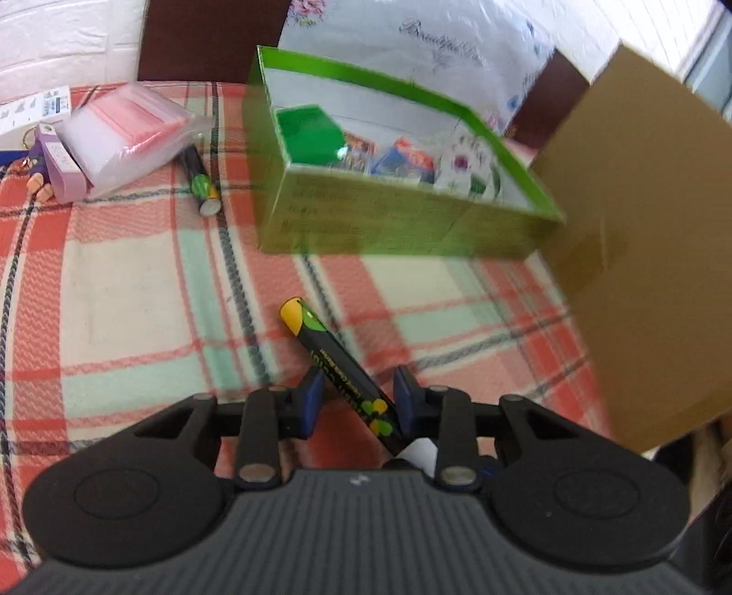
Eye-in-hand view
distance from the green box at pixel 403,201 to point 466,30 - 406 mm
brown cardboard box in frame - yes
Distance (the plaid cloth at pixel 137,293, point 435,240) - 201 mm
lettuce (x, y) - not found
